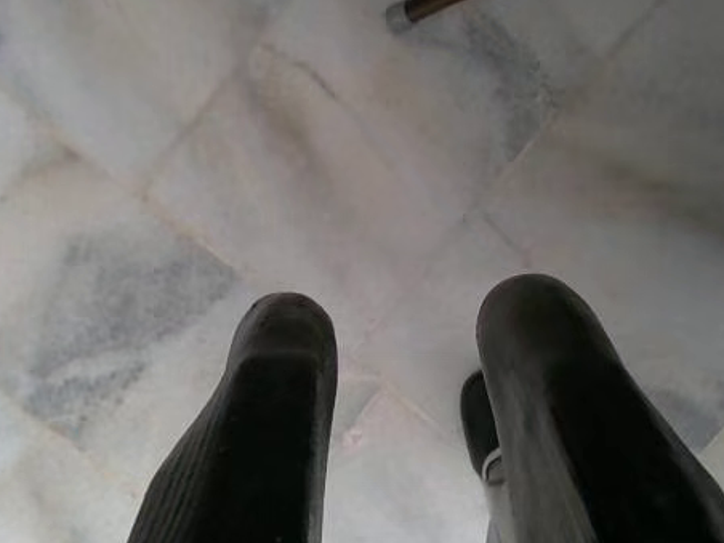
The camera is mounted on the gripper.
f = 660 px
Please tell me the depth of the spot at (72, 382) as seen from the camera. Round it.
66 cm
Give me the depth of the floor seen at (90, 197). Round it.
67 cm
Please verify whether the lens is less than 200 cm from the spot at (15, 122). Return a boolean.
true
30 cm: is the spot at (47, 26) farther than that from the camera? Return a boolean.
true
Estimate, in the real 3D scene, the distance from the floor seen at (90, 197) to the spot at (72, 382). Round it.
19 cm
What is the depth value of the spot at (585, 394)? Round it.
7 cm
